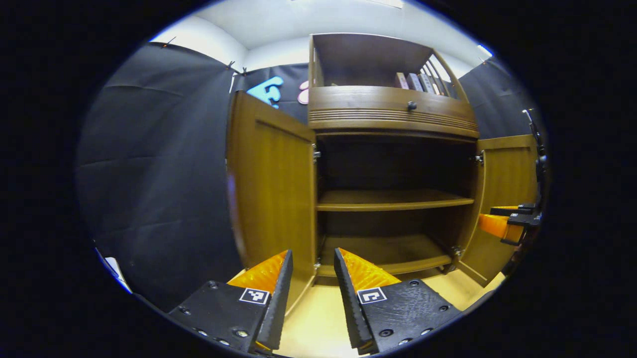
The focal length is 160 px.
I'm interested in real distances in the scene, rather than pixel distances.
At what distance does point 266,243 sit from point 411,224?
2.568 feet

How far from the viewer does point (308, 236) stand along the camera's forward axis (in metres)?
0.39

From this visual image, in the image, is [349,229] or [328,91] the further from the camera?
[349,229]

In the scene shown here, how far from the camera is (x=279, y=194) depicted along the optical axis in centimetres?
25.1

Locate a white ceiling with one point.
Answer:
(298, 22)

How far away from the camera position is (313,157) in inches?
15.08

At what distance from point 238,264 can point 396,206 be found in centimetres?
98.1

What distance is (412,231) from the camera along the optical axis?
2.334 feet

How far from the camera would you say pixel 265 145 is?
0.20 metres

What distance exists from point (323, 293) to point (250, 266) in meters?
0.42

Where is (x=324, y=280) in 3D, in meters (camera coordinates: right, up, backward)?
(0.026, -0.430, -0.489)

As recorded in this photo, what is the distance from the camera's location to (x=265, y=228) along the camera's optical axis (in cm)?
20.8

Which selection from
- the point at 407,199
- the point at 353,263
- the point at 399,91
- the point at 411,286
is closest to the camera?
the point at 411,286

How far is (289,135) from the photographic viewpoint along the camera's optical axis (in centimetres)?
27.0

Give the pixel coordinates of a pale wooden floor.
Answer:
(318,322)

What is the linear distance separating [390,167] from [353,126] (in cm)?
45.3

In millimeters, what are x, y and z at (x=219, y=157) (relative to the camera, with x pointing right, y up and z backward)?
(-531, 141, -736)

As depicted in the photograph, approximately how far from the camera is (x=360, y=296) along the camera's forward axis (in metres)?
0.06

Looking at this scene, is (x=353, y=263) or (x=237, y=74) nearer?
(x=353, y=263)
